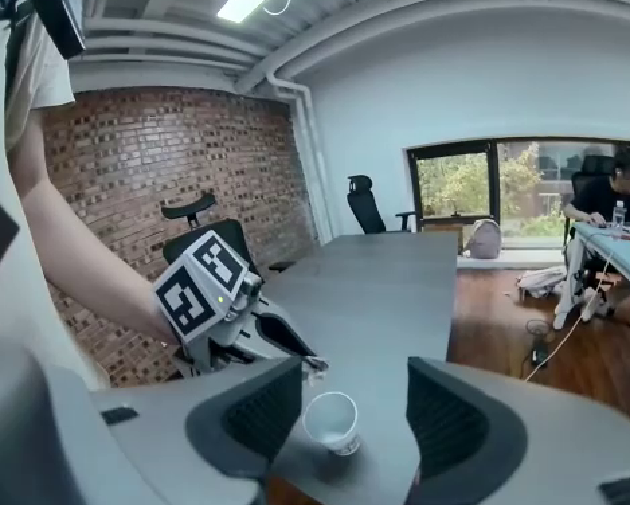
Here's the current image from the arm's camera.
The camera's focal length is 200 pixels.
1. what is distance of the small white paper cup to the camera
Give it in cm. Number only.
24.1
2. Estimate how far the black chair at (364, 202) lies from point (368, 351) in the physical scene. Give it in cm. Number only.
149.6
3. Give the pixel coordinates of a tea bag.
Not visible
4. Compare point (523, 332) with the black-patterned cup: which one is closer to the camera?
Can't see any black-patterned cup
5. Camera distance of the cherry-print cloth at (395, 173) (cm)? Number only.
Not found
